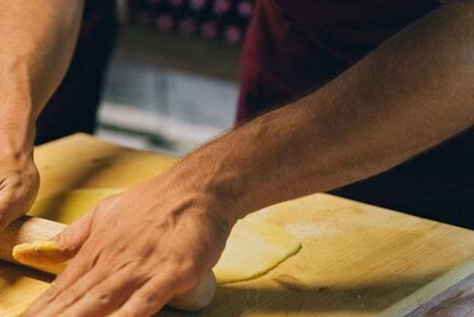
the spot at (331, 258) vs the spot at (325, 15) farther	The spot at (325, 15)
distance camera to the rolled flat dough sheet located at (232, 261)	1.35 m
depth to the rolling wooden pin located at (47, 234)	1.34 m
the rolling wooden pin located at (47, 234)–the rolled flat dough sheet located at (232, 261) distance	0.17 m
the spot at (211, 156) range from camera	1.30 m
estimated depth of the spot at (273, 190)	1.30 m
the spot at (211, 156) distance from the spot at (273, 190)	0.06 m
